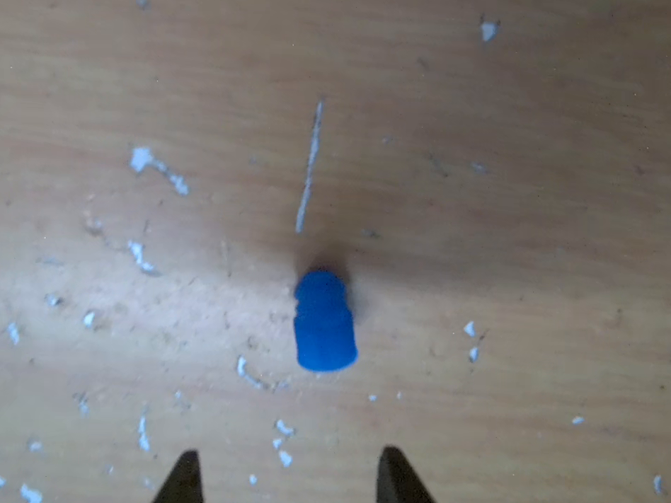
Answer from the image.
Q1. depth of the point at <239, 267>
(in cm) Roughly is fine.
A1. 12 centimeters.

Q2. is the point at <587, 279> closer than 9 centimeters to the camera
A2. Nope.

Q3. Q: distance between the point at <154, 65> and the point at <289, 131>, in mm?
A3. 34 millimeters.

